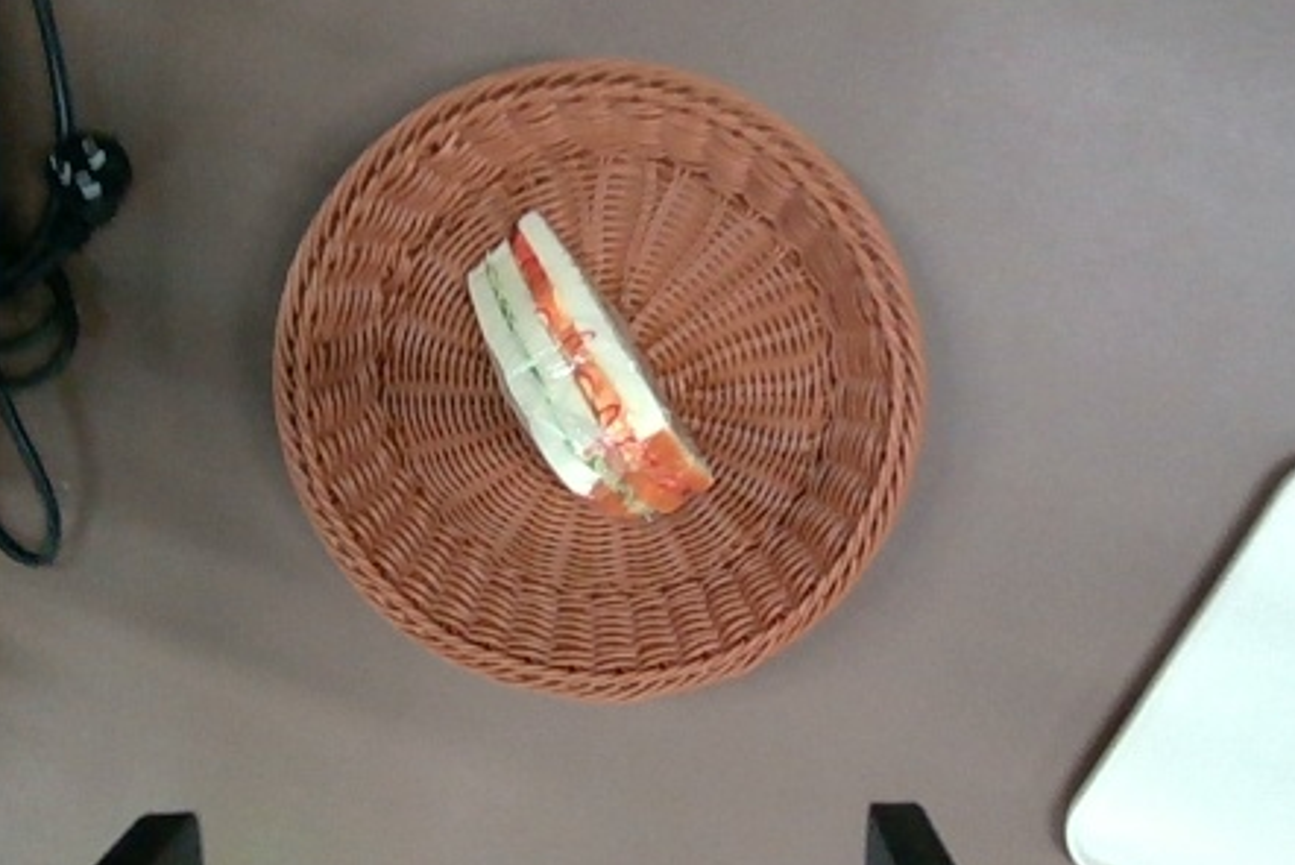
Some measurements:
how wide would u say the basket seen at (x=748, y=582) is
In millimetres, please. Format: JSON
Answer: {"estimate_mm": 293}
